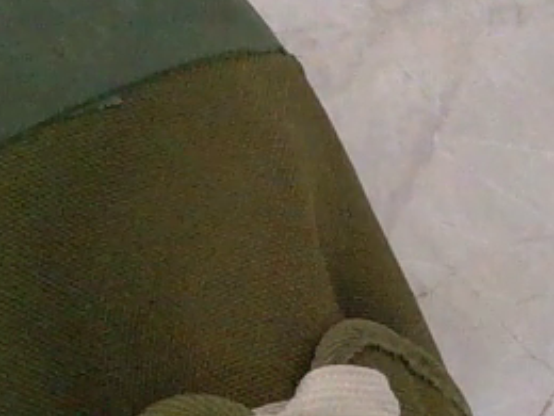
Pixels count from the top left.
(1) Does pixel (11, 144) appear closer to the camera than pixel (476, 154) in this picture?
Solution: yep
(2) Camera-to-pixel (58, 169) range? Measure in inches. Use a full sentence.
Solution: The camera is separated from pixel (58, 169) by 5.7 inches.
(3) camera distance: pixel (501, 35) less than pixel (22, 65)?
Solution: nope
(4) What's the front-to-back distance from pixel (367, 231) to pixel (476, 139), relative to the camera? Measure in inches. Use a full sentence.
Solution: The extra depth of pixel (476, 139) over pixel (367, 231) is 3.0 inches.
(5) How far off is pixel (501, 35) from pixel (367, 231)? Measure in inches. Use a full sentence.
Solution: The 3D distance between pixel (367, 231) and pixel (501, 35) comes to 4.8 inches.
